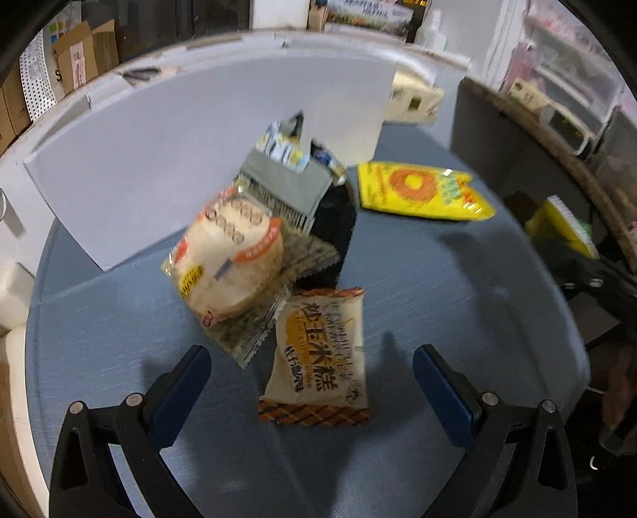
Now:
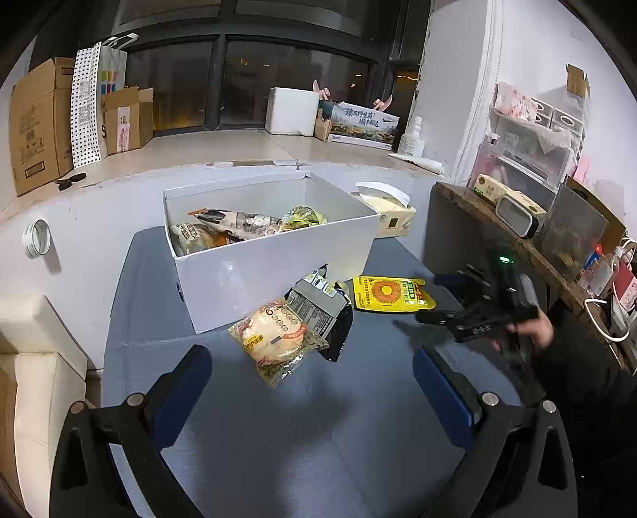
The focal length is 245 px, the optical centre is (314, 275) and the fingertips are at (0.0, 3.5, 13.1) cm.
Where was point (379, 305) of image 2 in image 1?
[402, 204]
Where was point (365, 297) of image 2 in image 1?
[378, 191]
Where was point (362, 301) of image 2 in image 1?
[373, 196]
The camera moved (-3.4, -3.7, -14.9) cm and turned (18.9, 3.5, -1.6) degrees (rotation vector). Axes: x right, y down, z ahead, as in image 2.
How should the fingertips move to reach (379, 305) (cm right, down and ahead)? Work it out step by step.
Match in image 1: (402, 204)
Lens distortion: too large to triangulate
Estimated depth ≈ 35.7 cm
Right of the camera ≈ 9.8 cm
Down from the camera ≈ 4.4 cm
From the fingertips = (right, down, depth) − fingertips = (9.8, 4.4, 35.7) − (0.0, 3.5, 13.1) = (9.8, 0.9, 22.6) cm
Between the fingers? no
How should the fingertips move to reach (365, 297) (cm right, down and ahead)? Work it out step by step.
Match in image 1: (378, 191)
Lens distortion: too large to triangulate
Estimated depth ≈ 36.9 cm
Right of the camera = (x − centre x) × depth ÷ focal length = (365 − 314) × 36.9 ÷ 245 = 7.7 cm
Down from the camera = (y − centre y) × depth ÷ focal length = (297 − 275) × 36.9 ÷ 245 = 3.3 cm
From the fingertips = (right, down, depth) − fingertips = (7.7, 3.3, 36.9) − (0.0, 3.5, 13.1) = (7.7, -0.2, 23.8) cm
Between the fingers? no
